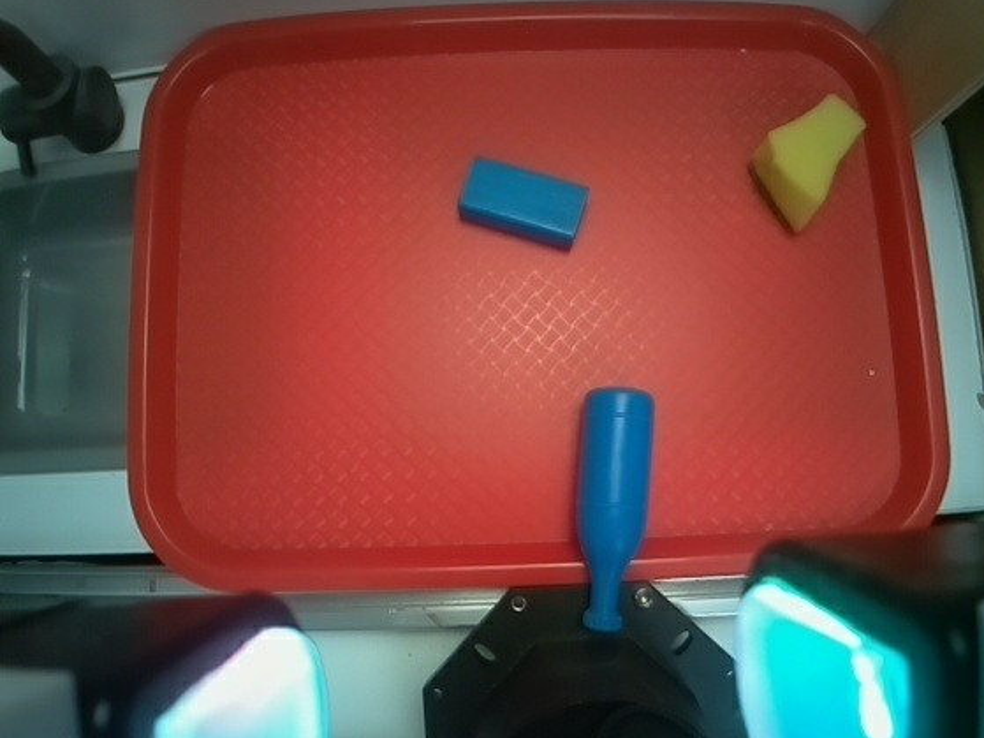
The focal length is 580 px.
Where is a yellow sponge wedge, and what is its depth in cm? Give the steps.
Pixel: (810, 157)
Edges: (771, 203), (843, 101)
Size in the image = sqrt((843 - 771)^2 + (203 - 101)^2) = 125 px
Physical size ≈ 6.4 cm
Distance from the camera = focal length * physical size / size in the image = 580 * 6.4 / 125 = 29.7 cm
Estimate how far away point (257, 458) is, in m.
0.288
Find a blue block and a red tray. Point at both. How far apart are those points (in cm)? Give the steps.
Blue block: at (525, 201), depth ≈ 28.9 cm
Red tray: at (352, 501), depth ≈ 28.6 cm
Gap in the image plane ≈ 17.2 cm
Depth gap = 28.9 - 28.6 = 0.3 cm
Distance = sqrt(gap in the image plane^2 + depth gap^2) = sqrt(17.2^2 + 0.3^2) = 17.2 cm
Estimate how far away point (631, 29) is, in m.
0.300
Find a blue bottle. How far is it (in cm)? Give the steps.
Pixel: (613, 494)
Edges: (602, 632), (621, 388)
Size in the image = sqrt((621 - 602)^2 + (632 - 388)^2) = 245 px
Physical size ≈ 11.0 cm
Distance from the camera = focal length * physical size / size in the image = 580 * 11.0 / 245 = 26.0 cm
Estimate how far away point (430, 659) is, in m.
0.289
